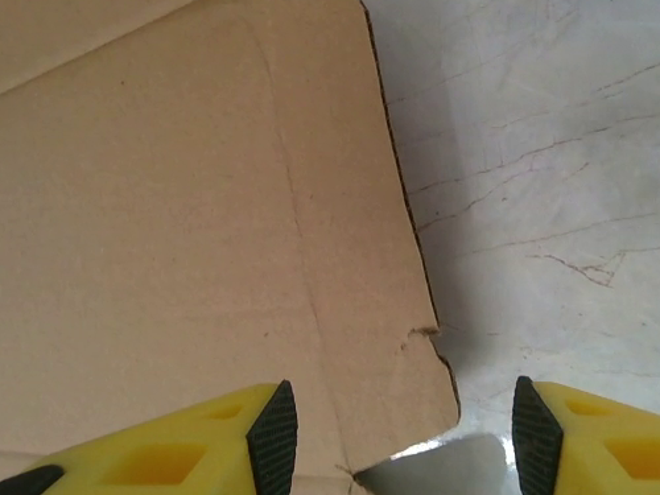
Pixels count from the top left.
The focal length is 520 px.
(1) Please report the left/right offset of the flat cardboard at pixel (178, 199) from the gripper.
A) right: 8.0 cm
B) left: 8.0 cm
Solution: B
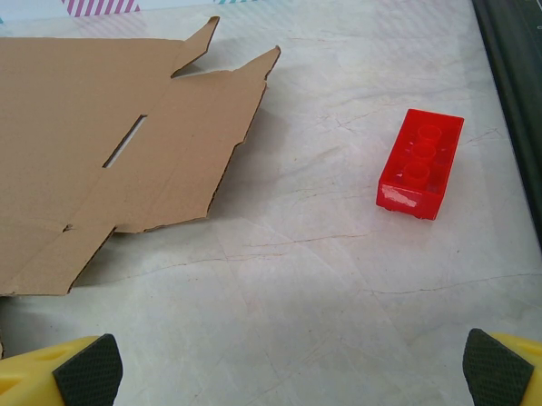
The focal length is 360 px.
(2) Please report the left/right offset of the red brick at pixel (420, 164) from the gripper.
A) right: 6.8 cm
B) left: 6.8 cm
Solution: A
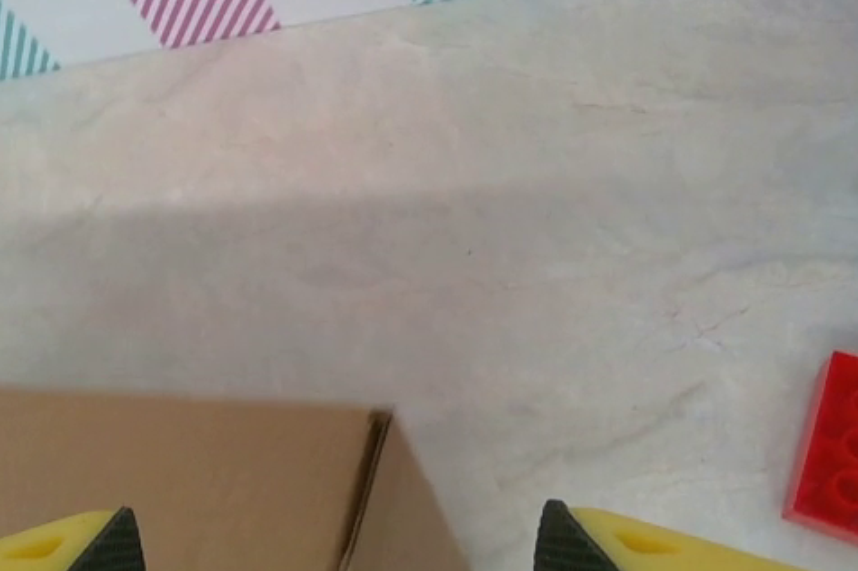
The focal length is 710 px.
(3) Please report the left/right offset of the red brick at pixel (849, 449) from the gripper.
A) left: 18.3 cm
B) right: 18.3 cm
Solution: B
